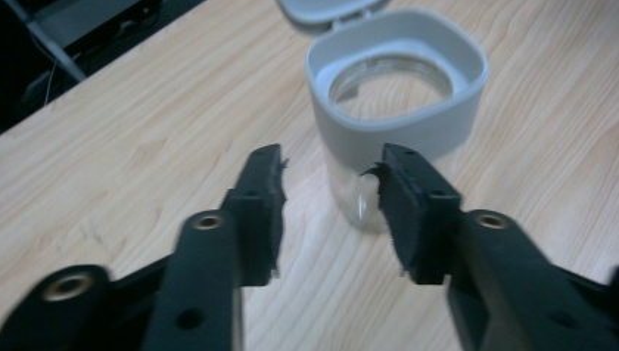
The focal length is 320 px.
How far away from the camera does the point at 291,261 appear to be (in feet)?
0.687

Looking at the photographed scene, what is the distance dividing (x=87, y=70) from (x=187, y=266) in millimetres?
2014

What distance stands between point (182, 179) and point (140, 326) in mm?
218

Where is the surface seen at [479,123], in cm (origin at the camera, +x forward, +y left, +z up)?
(24.4, -13.1, 4.0)

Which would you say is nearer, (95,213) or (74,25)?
(95,213)

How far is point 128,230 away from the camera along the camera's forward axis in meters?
0.247

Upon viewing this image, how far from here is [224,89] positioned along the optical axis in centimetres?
32.7

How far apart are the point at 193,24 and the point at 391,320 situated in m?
0.417

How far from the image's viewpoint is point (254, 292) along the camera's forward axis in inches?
7.93

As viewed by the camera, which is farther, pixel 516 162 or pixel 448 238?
pixel 516 162

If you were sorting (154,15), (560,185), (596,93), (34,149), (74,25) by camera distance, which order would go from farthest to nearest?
(154,15), (74,25), (34,149), (596,93), (560,185)

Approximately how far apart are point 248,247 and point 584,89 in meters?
0.293

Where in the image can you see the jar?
[352,146]

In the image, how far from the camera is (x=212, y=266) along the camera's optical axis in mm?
62

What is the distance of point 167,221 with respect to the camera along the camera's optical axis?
0.245m

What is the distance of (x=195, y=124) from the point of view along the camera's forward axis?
0.304 meters

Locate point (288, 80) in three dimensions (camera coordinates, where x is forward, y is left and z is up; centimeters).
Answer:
(31.7, 2.1, 9.4)

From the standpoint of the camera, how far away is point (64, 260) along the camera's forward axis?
242 mm
